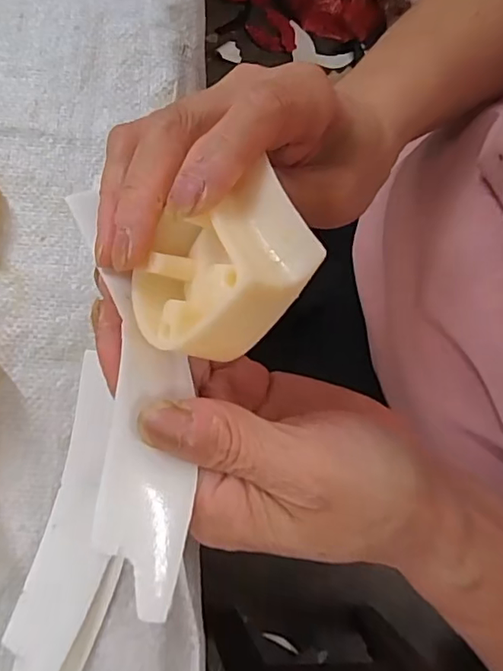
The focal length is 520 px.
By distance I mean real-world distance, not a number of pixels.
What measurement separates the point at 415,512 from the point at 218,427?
2.63 inches

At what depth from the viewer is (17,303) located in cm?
27.0

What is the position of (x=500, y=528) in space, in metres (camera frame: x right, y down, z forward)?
(0.085, 0.063, 0.228)

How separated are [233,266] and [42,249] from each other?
178mm

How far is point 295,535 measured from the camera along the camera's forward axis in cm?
17.7

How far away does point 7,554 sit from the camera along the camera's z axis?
0.266 meters

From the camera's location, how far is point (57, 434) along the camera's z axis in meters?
0.272

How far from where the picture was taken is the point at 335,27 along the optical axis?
1.058 meters

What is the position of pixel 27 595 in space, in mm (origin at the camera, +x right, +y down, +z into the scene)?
(-106, 112, 256)

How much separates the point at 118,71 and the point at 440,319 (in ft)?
0.752

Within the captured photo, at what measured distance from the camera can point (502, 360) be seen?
27.4cm

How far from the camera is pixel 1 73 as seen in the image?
0.898ft

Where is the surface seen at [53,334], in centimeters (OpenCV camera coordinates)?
(-10.8, -0.4, 27.2)

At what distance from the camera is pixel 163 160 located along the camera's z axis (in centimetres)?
15.5

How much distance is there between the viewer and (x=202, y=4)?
31.6 cm
